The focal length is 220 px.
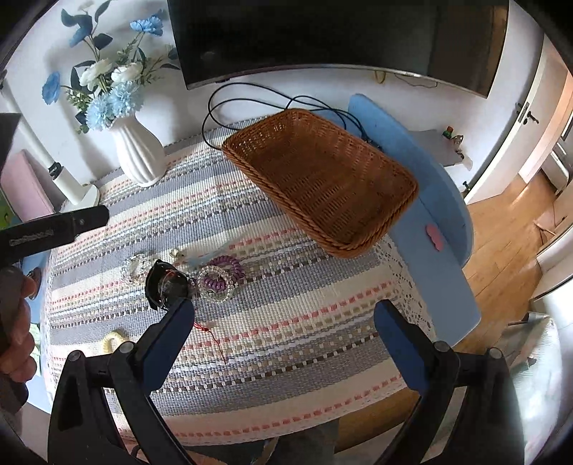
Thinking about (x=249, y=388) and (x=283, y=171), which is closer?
(x=249, y=388)

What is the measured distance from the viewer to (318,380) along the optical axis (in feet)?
0.74

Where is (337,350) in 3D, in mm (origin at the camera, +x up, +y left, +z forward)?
(-139, -64, 243)

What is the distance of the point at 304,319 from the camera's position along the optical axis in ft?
0.87

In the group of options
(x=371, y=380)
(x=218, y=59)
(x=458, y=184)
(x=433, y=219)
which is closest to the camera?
(x=371, y=380)

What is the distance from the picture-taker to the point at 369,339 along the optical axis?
0.25 meters

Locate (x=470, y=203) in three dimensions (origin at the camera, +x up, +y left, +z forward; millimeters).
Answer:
(296, -1560, 1363)

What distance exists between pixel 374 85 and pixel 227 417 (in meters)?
0.78

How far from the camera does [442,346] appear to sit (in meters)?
0.06

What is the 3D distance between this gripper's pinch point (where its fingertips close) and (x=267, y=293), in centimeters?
16.1

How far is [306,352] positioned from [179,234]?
0.864 ft

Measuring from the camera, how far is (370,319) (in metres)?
0.26

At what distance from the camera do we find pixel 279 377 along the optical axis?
22.9 centimetres

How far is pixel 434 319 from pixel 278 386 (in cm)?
23.7

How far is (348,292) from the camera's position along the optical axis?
281 millimetres

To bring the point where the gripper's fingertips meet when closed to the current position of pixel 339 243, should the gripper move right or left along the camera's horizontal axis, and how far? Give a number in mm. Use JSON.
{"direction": "right", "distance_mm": 58}

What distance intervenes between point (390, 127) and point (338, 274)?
0.32 m

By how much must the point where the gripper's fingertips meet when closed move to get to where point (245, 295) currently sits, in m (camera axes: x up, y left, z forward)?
(-0.039, 0.055, 0.153)

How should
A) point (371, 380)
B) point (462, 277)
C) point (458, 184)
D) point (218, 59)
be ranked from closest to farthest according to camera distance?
point (371, 380)
point (218, 59)
point (462, 277)
point (458, 184)

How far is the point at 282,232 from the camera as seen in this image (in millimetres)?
328

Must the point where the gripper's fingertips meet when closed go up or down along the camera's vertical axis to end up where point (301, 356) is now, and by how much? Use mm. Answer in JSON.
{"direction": "down", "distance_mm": 107}

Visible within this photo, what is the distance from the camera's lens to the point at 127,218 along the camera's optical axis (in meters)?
0.35

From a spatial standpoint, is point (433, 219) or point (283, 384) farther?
point (433, 219)

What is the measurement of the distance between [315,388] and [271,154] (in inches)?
15.14

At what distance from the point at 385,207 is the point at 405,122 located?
54.1cm

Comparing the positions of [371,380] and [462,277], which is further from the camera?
[462,277]

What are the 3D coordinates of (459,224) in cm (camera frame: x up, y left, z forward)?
(2.4, -28.7, 28.3)
